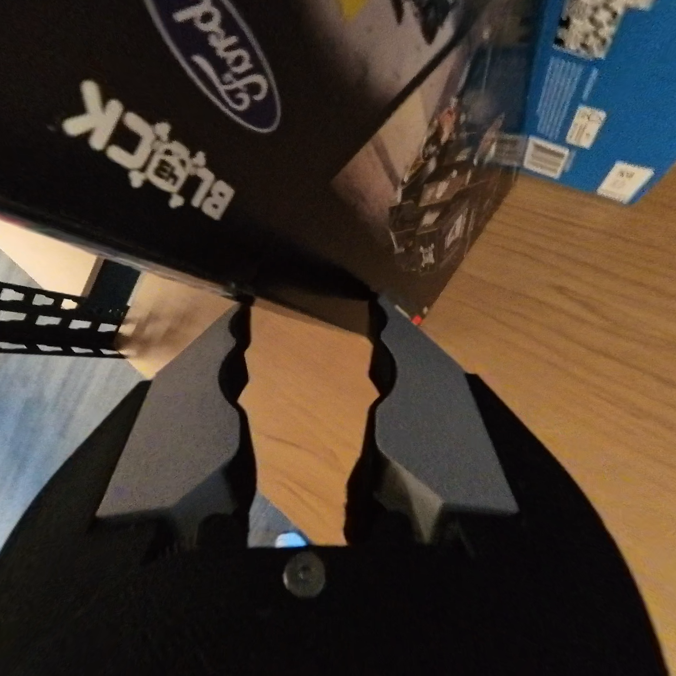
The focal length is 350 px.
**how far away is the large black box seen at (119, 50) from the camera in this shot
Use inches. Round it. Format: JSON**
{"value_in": 2}

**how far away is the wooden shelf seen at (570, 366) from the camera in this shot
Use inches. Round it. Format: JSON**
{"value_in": 9}

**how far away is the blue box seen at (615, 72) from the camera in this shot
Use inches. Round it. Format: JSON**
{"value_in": 6}

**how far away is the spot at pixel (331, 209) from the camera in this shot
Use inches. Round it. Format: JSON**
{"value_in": 4}

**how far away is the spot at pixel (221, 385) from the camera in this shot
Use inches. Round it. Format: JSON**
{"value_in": 4}

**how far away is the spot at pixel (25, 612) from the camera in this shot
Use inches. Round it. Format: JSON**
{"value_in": 2}

